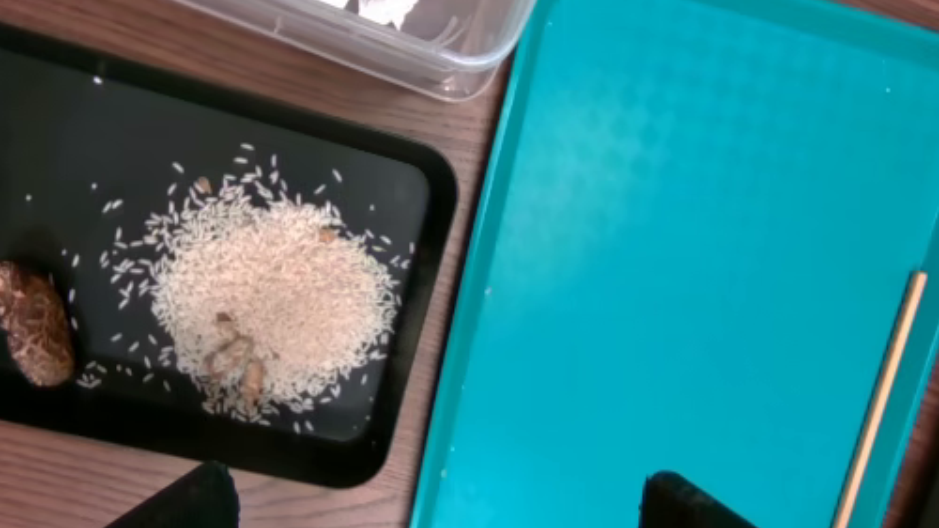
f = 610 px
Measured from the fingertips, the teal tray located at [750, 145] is 34.4 cm away.
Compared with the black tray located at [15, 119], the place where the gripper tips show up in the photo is lower.
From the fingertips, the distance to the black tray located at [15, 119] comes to 33.0 cm.
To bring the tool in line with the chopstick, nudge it right.
